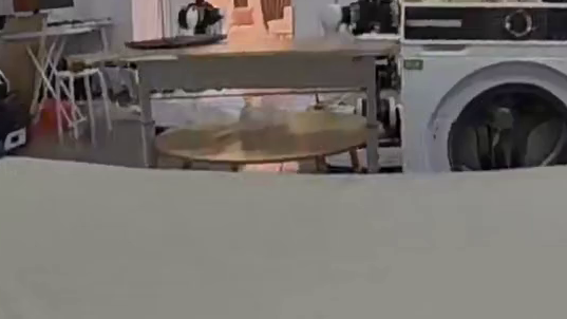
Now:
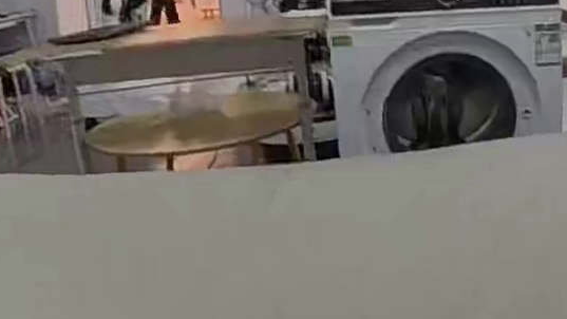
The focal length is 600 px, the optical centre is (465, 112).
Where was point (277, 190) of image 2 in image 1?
[338, 195]
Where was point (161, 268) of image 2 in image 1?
[223, 255]
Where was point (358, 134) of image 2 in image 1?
[422, 158]
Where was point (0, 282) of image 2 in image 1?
[64, 253]
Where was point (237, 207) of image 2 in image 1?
[301, 207]
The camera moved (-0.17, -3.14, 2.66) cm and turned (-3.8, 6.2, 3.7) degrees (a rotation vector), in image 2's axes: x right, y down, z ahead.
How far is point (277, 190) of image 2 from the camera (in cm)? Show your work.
In image 1: (338, 195)
Lens distortion: too large to triangulate
Estimated depth ≈ 85.6 cm
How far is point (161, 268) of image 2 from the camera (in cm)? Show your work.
In image 1: (223, 255)
Lens distortion: too large to triangulate
Estimated depth ≈ 61.4 cm
